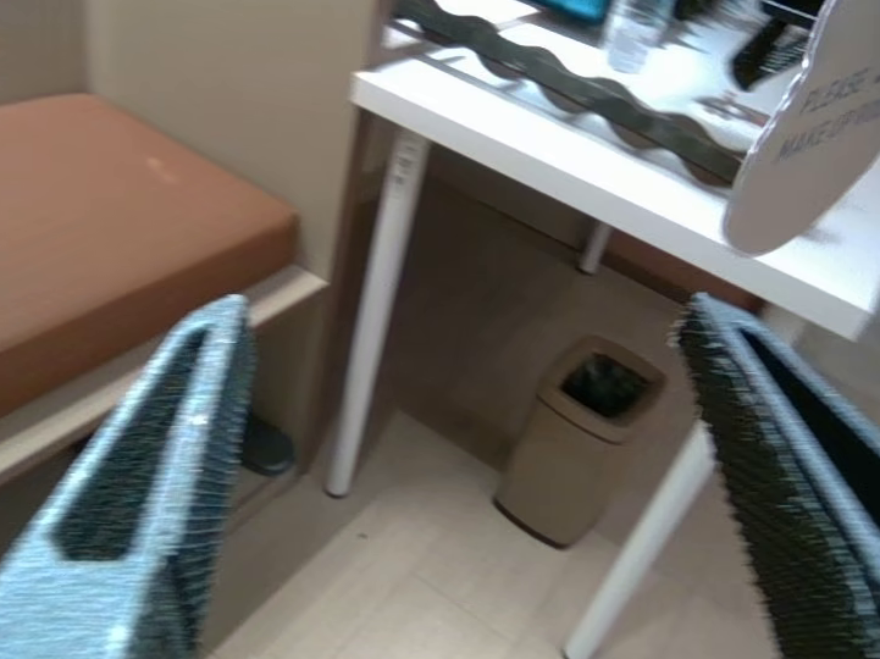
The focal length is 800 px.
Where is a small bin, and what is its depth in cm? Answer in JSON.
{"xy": [581, 436], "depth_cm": 121.8}
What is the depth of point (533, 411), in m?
1.256
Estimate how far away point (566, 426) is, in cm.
122.7
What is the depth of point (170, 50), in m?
1.055
